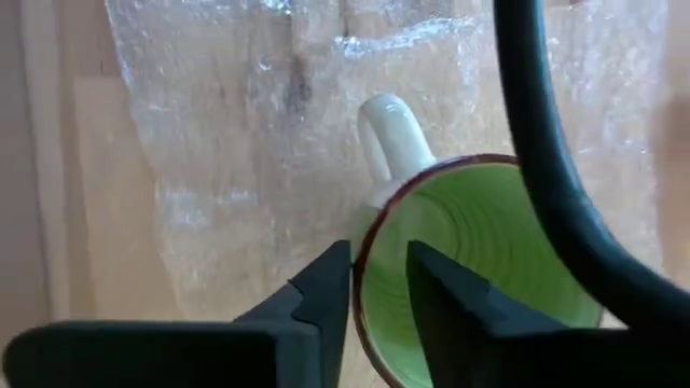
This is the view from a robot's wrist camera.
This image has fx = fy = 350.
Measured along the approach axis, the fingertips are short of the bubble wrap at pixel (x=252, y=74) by 4.9 inches.
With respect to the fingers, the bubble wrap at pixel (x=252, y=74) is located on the left.
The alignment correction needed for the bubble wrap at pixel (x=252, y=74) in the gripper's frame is 2.7 inches to the left and 2.1 inches up.
